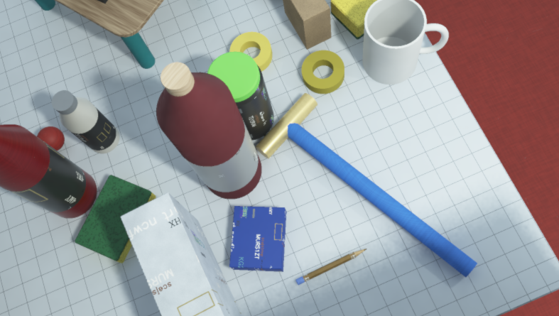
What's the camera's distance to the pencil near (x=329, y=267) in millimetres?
806mm
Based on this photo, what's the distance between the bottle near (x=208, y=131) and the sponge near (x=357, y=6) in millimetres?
387mm
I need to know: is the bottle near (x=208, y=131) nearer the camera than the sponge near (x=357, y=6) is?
Yes
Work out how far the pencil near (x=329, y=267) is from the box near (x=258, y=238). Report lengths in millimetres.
105mm
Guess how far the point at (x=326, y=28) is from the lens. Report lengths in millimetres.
895mm
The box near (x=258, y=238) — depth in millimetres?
811mm
